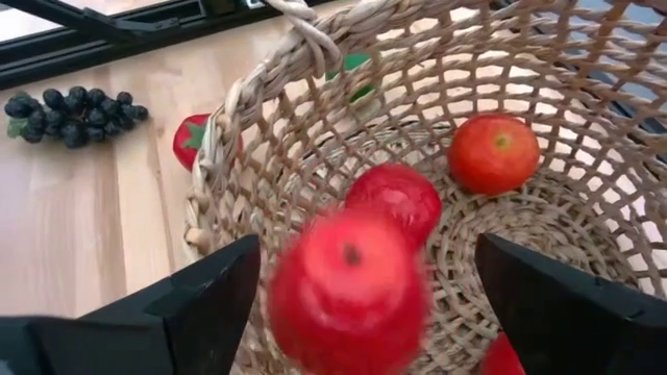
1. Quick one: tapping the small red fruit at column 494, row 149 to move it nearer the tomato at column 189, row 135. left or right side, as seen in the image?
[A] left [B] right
B
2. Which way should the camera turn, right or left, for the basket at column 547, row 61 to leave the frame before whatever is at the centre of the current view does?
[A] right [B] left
B
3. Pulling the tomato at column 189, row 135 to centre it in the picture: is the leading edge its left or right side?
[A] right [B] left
A
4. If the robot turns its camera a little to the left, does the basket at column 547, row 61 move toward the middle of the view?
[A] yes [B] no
B
